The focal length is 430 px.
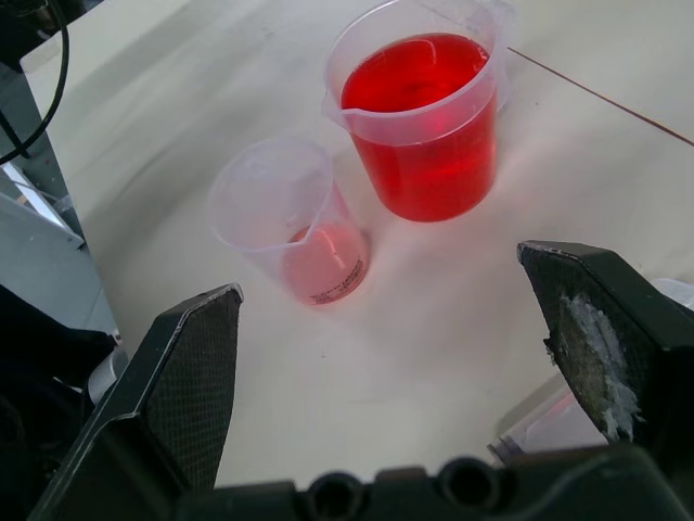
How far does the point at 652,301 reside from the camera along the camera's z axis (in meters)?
0.065

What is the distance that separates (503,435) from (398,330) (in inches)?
2.91

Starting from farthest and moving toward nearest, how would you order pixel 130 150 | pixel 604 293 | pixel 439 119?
pixel 130 150
pixel 439 119
pixel 604 293

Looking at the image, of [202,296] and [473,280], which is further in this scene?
[473,280]

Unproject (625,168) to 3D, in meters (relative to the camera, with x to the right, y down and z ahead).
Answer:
(0.163, -0.052, 0.245)

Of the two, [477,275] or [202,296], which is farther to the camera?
[477,275]

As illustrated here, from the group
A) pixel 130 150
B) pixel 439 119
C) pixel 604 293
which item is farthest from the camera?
pixel 130 150

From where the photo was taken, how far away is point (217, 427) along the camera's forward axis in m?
0.077

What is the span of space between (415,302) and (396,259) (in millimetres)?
31

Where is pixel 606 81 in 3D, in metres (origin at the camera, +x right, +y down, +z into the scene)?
(0.172, -0.116, 0.277)

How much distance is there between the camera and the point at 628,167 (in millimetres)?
245

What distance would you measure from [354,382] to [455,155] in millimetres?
131

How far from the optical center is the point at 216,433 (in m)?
0.076

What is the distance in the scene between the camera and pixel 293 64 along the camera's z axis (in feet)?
1.320

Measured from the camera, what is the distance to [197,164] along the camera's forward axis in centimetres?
37.2

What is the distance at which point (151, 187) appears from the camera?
0.376m

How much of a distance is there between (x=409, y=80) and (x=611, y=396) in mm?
213

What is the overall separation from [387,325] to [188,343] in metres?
0.178

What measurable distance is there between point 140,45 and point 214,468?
0.560m

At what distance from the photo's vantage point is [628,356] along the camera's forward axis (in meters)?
0.064

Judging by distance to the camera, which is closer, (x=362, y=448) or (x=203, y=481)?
(x=203, y=481)

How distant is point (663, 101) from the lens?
0.258m

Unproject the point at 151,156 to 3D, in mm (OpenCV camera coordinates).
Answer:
(-177, -95, 397)
